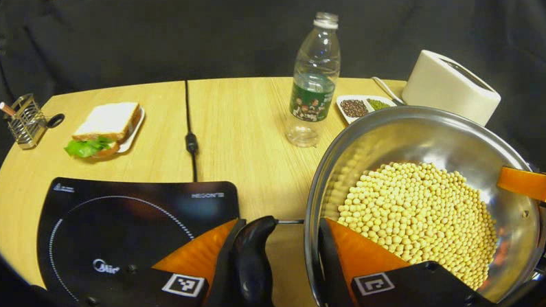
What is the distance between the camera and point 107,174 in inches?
10.68

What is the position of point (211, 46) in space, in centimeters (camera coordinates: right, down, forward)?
(-15.0, -28.4, 44.8)

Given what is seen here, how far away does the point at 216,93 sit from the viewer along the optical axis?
1.509 feet

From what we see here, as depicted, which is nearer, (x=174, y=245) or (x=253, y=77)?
(x=174, y=245)

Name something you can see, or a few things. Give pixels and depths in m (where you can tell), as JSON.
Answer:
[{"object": "steel pot", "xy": [428, 134], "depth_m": 0.200}, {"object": "water bottle", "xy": [311, 80]}, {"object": "white toaster", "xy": [448, 88], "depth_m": 0.311}, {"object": "plate", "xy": [131, 137], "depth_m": 0.321}, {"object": "black induction cooktop", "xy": [111, 218], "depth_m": 0.186}, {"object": "wire holder", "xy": [23, 119]}]

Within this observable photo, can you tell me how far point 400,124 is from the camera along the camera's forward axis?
18.8 cm

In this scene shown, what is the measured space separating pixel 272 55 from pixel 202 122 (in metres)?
0.285

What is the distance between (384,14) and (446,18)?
0.285 metres

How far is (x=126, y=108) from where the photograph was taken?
333mm

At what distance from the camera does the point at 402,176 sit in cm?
20.6

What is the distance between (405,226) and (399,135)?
0.339ft

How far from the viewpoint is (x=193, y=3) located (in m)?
0.341

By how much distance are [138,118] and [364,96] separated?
19.12 inches

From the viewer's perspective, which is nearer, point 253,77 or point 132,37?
point 132,37

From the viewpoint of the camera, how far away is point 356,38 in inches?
19.32

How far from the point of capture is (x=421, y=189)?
193 mm

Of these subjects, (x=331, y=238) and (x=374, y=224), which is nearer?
(x=331, y=238)

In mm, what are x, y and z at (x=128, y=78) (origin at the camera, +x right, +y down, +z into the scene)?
(-398, -215, 470)
